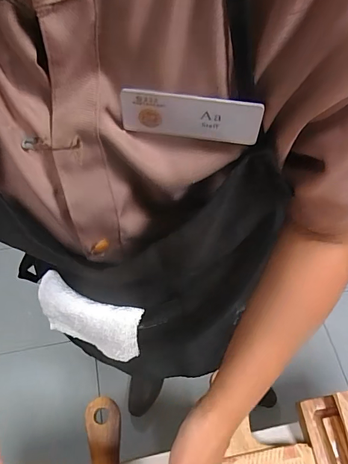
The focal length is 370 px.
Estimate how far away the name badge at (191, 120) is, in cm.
20.4
